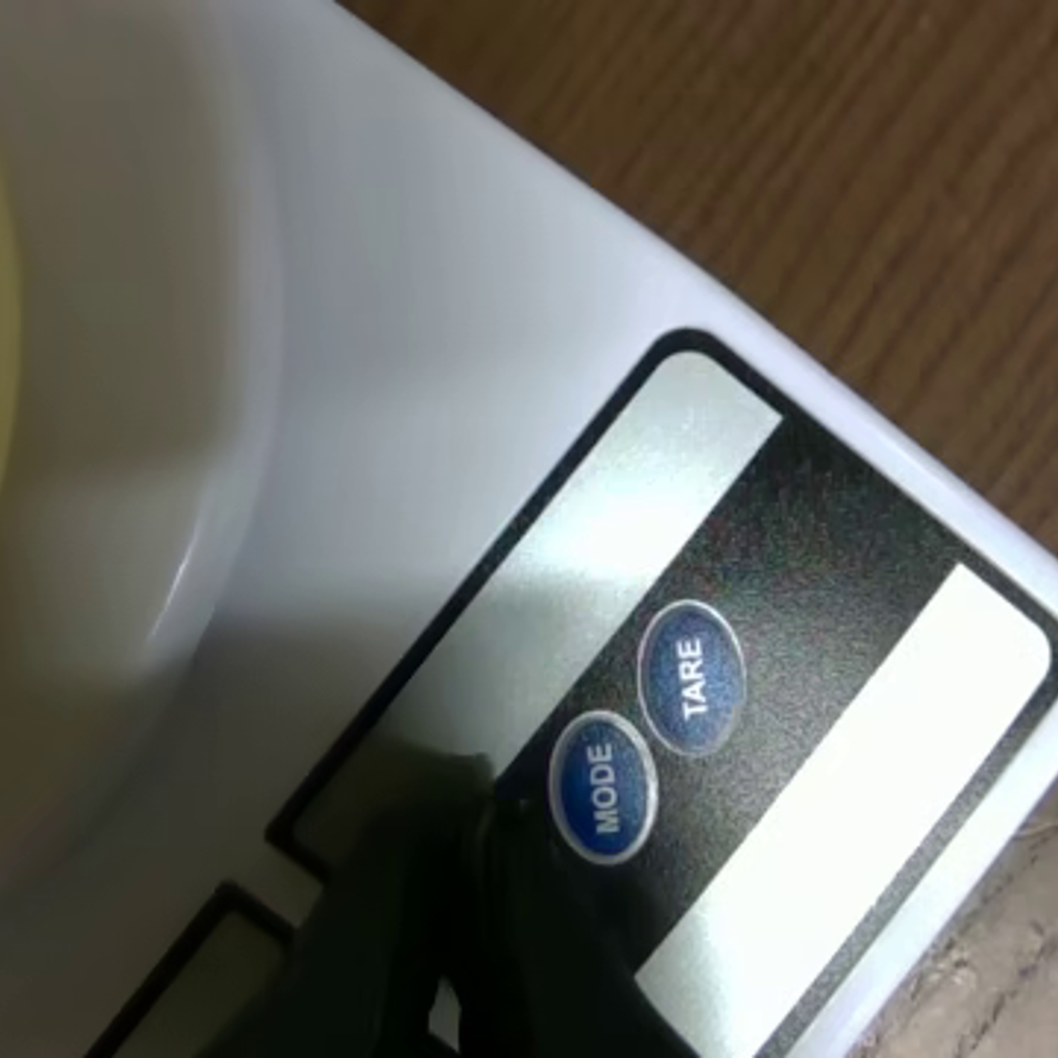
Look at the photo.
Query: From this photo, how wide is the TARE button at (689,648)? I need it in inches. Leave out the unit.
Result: 0.4
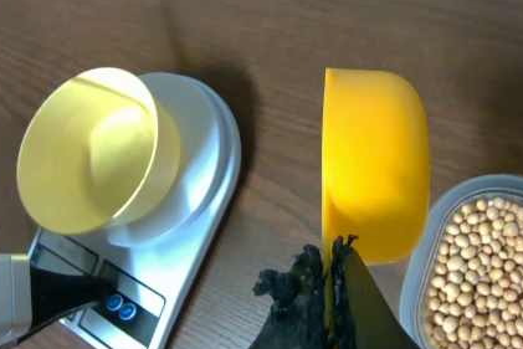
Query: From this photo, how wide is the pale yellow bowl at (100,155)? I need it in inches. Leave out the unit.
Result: 4.6
